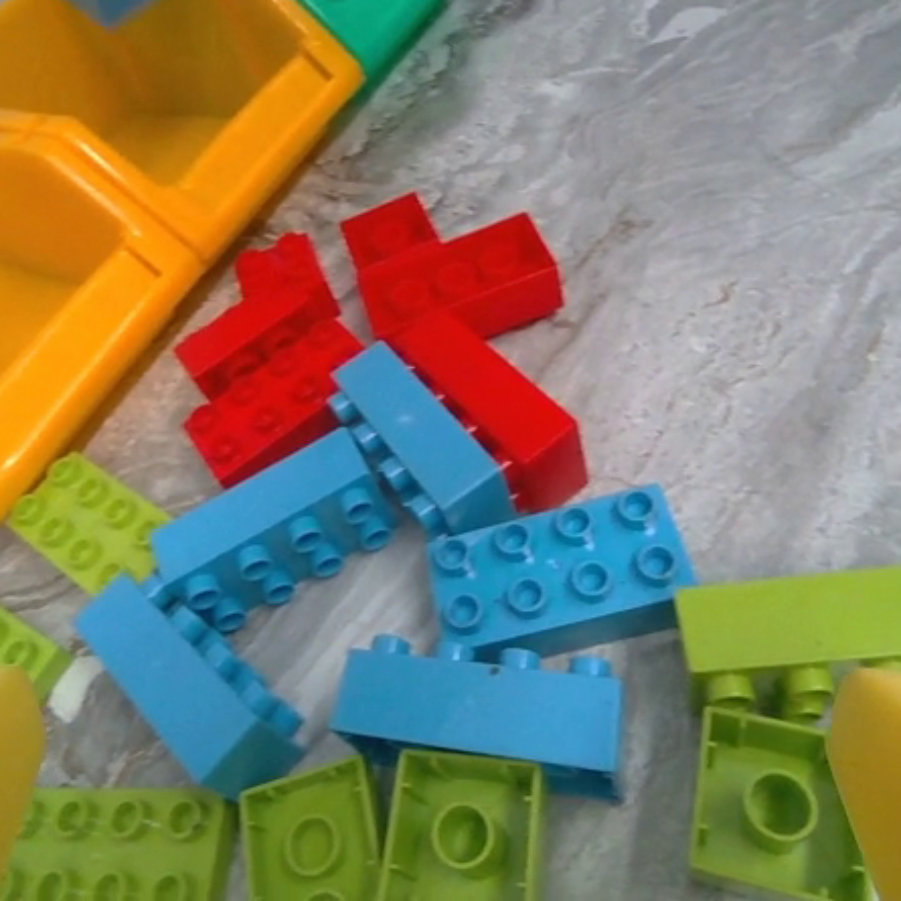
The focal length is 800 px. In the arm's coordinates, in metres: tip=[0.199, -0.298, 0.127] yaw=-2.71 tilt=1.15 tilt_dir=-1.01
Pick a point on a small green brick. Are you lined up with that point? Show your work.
Small green brick: at (84, 521)
Spot straight below the gripper: (552, 862)
Offset right in the picture ≈ -0.137 m
Offset up in the picture ≈ 0.099 m
Picture right, in the arm's axes = (cos(yaw), sin(yaw)) = (cos(-2.71), sin(-2.71)) = (-0.908, -0.418)
Picture up, in the arm's axes = (-sin(yaw), cos(yaw)) = (0.418, -0.908)
Move = offset right × picture right + offset up × picture up = -0.137 × (-0.908, -0.418) + 0.099 × (0.418, -0.908) = (0.166, -0.033) m
New position = tip + move = (0.199, -0.298) + (0.166, -0.033) = (0.365, -0.331) m
Distance to move = √(0.166² + (-0.033)²) = 0.169 m
Lined up (within 0.02 m)? 0.169 ≥ 0.02, so no
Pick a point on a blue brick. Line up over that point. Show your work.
Blue brick: at (513, 709)
Spot straight below the gripper: (552, 862)
Offset right in the picture ≈ -0.003 m
Offset up in the picture ≈ 0.027 m
Picture right, in the arm's axes = (cos(yaw), sin(yaw)) = (cos(-2.71), sin(-2.71)) = (-0.908, -0.418)
Picture up, in the arm's axes = (-sin(yaw), cos(yaw)) = (0.418, -0.908)
Move = offset right × picture right + offset up × picture up = -0.003 × (-0.908, -0.418) + 0.027 × (0.418, -0.908) = (0.014, -0.023) m
New position = tip + move = (0.199, -0.298) + (0.014, -0.023) = (0.213, -0.321) m
Distance to move = √(0.014² + (-0.023)²) = 0.027 m
Lined up to begin with (within 0.02 m)? 0.027 ≥ 0.02, so no
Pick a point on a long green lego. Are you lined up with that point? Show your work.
Long green lego: at (782, 632)
Spot straight below the gripper: (552, 862)
Offset right in the picture ≈ 0.054 m
Offset up in the picture ≈ 0.038 m
Picture right, in the arm's axes = (cos(yaw), sin(yaw)) = (cos(-2.71), sin(-2.71)) = (-0.908, -0.418)
Picture up, in the arm's axes = (-sin(yaw), cos(yaw)) = (0.418, -0.908)
Move = offset right × picture right + offset up × picture up = 0.054 × (-0.908, -0.418) + 0.038 × (0.418, -0.908) = (-0.033, -0.057) m
New position = tip + move = (0.199, -0.298) + (-0.033, -0.057) = (0.166, -0.355) m
Distance to move = √((-0.033)² + (-0.057)²) = 0.066 m
Lined up (within 0.02 m)? 0.066 ≥ 0.02, so no
